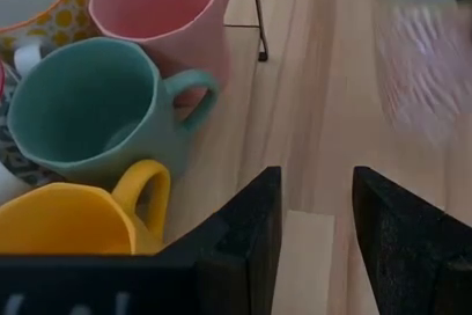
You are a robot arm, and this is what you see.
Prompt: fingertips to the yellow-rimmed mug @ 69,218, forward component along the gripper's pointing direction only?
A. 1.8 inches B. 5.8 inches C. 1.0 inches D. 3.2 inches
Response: D

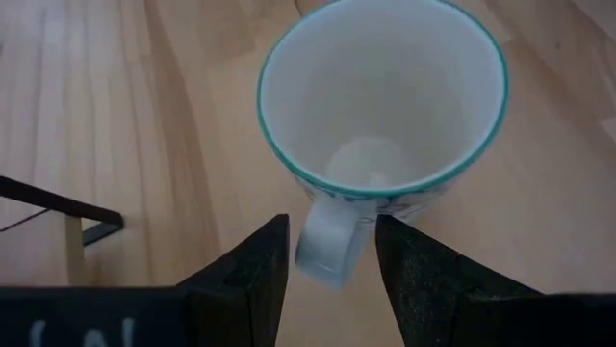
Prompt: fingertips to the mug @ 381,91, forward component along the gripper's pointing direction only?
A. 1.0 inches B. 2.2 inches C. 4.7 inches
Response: B

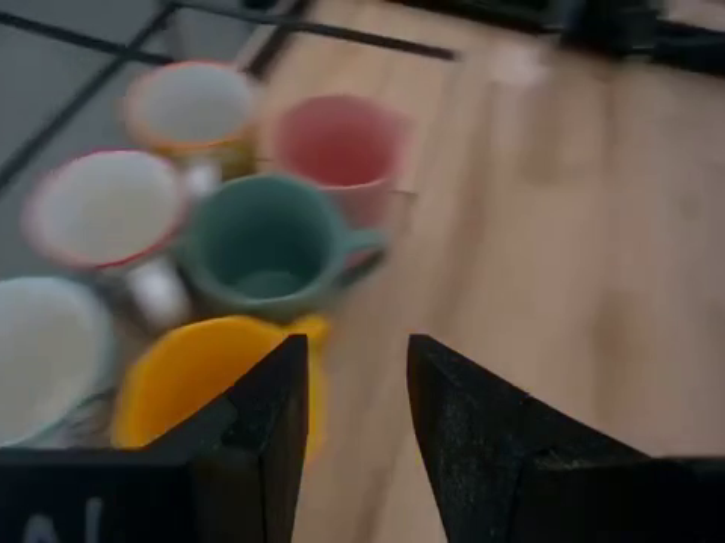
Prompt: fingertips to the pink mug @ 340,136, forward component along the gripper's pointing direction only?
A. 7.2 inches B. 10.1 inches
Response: B

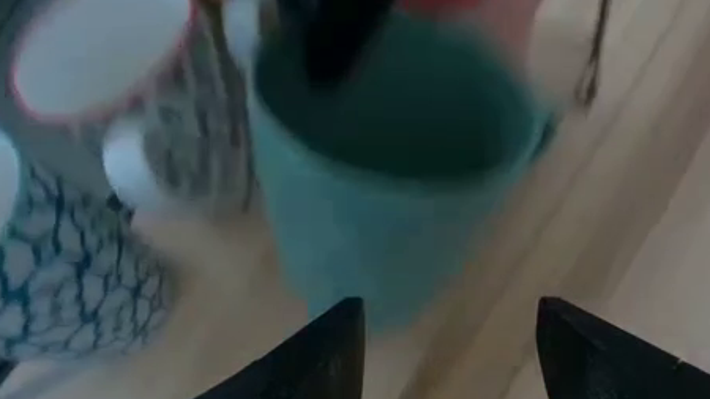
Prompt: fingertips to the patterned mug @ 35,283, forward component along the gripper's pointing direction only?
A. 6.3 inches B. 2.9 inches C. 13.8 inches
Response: B

